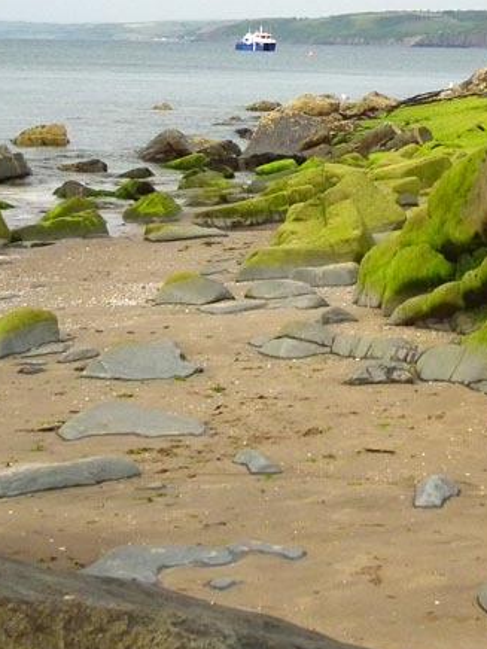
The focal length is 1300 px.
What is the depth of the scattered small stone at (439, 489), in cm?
954.7
